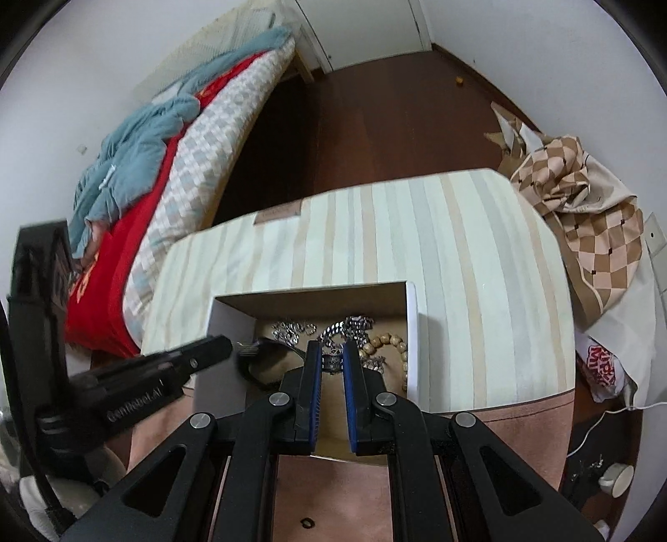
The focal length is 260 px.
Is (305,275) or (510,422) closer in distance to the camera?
(510,422)

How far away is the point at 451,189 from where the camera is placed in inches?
10.00

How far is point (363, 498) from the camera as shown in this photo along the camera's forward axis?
0.167 metres

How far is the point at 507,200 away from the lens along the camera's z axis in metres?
0.221

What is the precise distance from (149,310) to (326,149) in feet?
3.382

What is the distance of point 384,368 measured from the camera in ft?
0.693

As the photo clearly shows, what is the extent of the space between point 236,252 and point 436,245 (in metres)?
0.256

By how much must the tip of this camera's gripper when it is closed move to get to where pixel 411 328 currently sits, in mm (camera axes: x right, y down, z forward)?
(47, -9, 19)

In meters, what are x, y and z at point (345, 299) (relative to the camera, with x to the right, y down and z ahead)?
(0.011, 0.013, 0.199)

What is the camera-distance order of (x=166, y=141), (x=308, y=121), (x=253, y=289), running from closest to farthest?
1. (x=253, y=289)
2. (x=166, y=141)
3. (x=308, y=121)

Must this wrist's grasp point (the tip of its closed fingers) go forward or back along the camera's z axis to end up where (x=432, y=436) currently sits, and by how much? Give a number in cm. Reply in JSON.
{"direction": "back", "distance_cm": 6.8}

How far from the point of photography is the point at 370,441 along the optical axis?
0.201 ft

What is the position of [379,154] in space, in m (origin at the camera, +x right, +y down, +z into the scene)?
(0.198, -0.532, 0.958)

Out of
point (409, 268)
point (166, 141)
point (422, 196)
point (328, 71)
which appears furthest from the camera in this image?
point (328, 71)

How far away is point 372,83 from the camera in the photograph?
1273 mm

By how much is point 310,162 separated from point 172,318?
979mm

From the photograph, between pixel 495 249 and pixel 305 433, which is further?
pixel 495 249

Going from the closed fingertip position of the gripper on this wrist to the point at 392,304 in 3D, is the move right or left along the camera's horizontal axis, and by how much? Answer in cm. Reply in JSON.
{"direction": "right", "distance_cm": 4.7}

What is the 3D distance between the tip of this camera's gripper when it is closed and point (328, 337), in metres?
0.112

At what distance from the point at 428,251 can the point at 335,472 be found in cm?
22.9

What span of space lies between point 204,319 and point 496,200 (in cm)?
38.5

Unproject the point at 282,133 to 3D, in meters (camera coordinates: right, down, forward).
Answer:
(-0.291, -0.886, 1.317)

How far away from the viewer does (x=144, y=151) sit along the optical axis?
20.34 inches

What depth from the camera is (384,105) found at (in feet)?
3.639

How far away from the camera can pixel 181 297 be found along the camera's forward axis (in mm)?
351

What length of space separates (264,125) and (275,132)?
219 millimetres
